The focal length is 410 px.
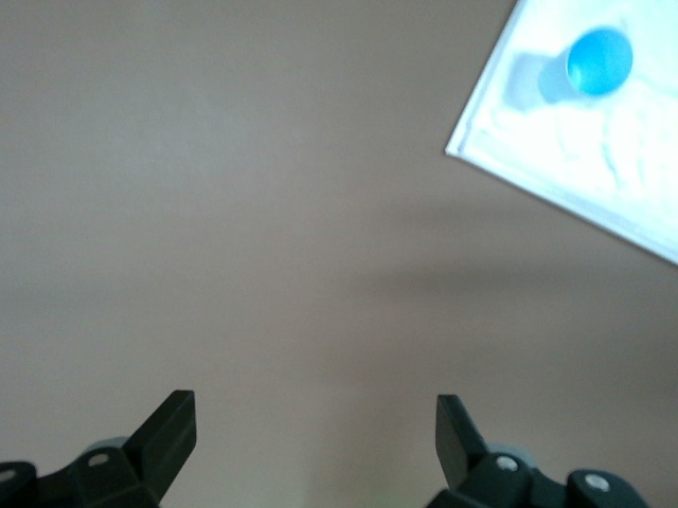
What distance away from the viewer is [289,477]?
2.046 feet

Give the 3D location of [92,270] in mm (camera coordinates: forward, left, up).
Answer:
(559, 342, -16)

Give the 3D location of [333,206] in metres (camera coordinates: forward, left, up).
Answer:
(0.547, 0.012, 0.069)

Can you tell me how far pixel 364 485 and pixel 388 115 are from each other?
0.540 meters

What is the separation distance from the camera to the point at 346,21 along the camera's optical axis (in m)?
0.504

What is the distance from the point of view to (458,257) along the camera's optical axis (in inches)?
22.09

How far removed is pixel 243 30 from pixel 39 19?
0.813 feet

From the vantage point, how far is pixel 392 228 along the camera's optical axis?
553 millimetres

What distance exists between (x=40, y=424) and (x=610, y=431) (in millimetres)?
846

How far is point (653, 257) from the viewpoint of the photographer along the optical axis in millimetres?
556

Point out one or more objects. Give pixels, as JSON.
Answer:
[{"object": "blue cup", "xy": [598, 60]}]

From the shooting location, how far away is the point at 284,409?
0.602 m

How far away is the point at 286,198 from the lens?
0.544m

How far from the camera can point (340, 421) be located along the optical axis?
23.87 inches

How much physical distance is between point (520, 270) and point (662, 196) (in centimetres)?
21.0
